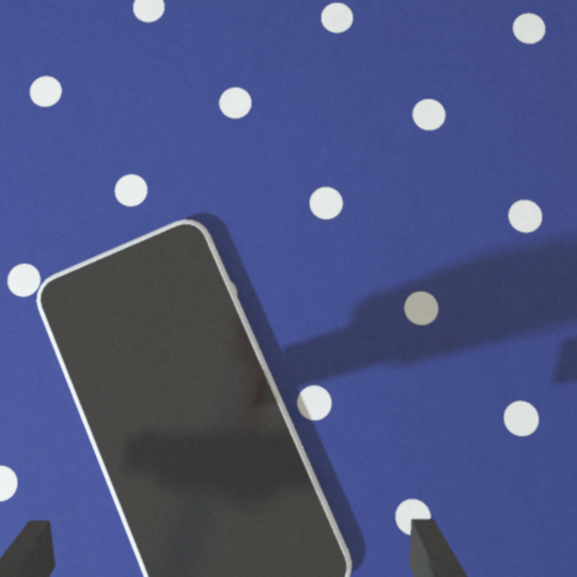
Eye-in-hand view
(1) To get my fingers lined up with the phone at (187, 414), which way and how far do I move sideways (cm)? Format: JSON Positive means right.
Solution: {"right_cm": -2.0}
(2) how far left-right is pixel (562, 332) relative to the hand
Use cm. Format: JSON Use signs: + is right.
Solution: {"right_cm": 12.6}
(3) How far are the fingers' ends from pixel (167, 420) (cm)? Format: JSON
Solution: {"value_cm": 6.9}
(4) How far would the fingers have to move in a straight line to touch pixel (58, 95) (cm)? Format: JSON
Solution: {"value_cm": 18.4}
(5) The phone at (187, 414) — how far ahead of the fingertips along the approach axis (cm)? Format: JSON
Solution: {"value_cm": 6.4}
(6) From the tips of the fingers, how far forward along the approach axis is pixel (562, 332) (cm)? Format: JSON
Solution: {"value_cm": 8.2}
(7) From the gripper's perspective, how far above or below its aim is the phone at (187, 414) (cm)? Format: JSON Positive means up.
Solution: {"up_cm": 0.3}
